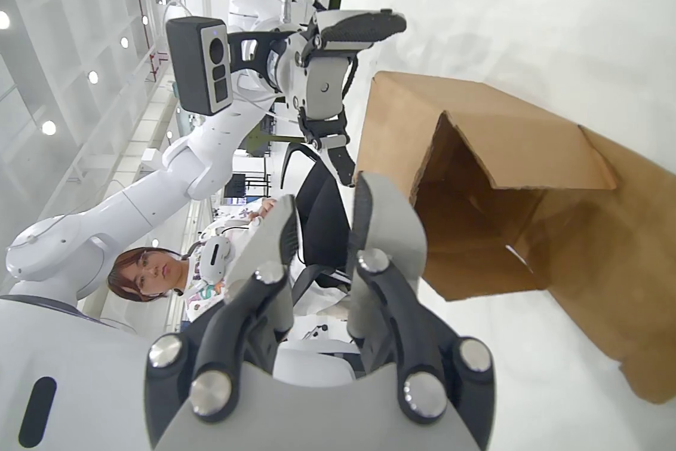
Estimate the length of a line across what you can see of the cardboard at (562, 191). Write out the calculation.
Physical span ≈ 8.8 cm
Endpoints: (513, 291), (592, 132)
Span in the image = √((592 - 513)² + (291 - 132)²) = 178 px
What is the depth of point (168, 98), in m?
5.665
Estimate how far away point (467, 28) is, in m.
0.208
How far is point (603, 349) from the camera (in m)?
0.123
